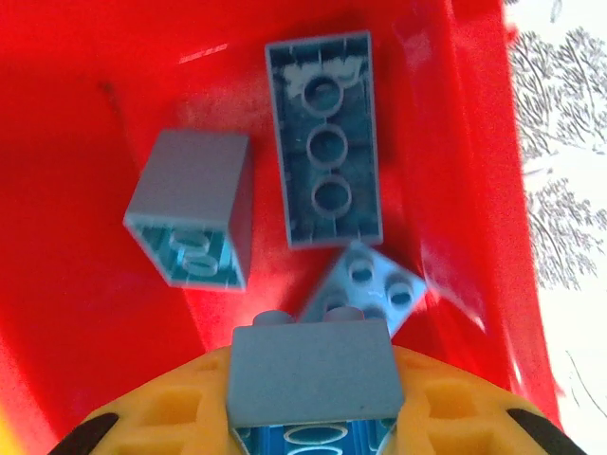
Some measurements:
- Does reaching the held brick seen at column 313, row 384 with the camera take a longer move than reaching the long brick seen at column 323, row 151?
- No.
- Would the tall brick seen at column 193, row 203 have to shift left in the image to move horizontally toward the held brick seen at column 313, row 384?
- No.
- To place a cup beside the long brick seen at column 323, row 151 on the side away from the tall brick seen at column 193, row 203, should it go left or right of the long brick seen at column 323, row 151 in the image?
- Right.
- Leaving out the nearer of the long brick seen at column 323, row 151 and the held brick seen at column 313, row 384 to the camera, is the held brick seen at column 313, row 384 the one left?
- No.
